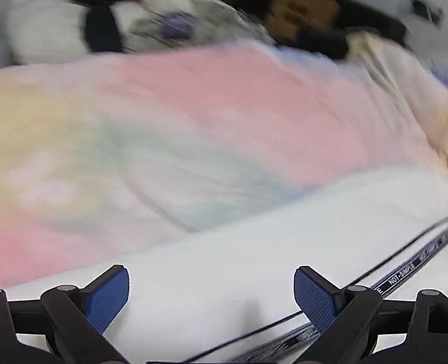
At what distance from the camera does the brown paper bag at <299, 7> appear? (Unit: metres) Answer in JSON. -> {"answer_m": 1.390}
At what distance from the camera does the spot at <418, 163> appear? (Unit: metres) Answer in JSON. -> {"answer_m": 0.533}
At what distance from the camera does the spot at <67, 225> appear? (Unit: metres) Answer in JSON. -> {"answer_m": 0.296}
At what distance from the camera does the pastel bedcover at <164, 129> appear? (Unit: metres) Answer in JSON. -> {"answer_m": 0.427}
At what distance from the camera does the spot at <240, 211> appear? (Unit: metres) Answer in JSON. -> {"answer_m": 0.350}
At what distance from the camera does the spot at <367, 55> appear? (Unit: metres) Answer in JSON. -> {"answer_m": 0.750}
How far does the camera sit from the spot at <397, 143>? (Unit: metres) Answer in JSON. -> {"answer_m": 0.556}
